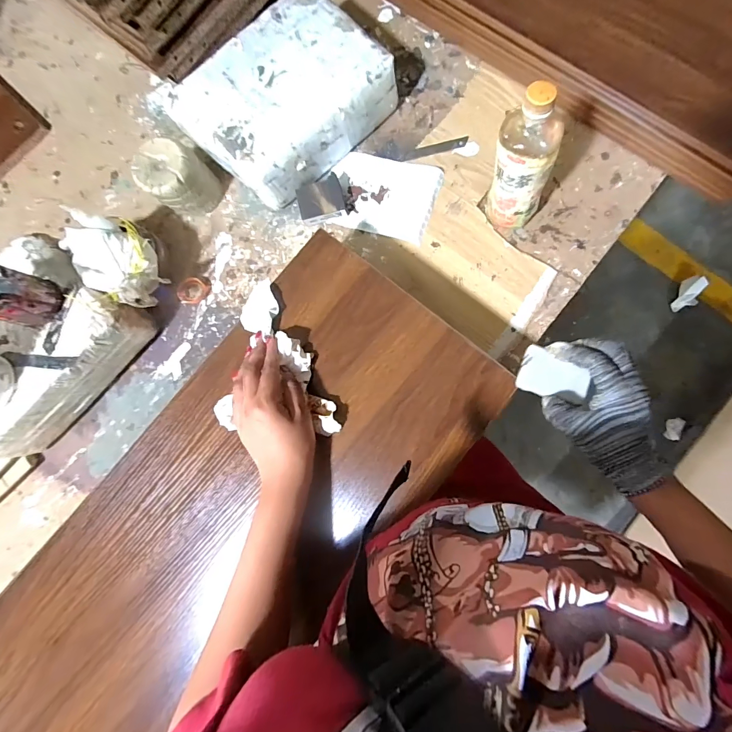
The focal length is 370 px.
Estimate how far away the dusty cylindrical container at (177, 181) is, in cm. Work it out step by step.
Opposite edges: (139, 149), (218, 204)
True size ~ 14.8 cm
Apparent size = sqrt((218 - 139)**2 + (204 - 149)**2) = 96 px
Depth = focal length * true size / apparent size = 370 * 14.8 / 96 = 57.0 cm
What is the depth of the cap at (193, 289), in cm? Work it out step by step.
Opposite edges: (176, 290), (211, 290)
True size ~ 5.4 cm
Apparent size = 211 - 176 = 35 px
Depth = focal length * true size / apparent size = 370 * 5.4 / 35 = 57.1 cm
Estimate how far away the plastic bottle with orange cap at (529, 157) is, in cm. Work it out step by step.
Opposite edges: (546, 80), (500, 232)
True size ~ 19.6 cm
Apparent size = sqrt((546 - 500)**2 + (232 - 80)**2) = 159 px
Depth = focal length * true size / apparent size = 370 * 19.6 / 159 = 45.6 cm
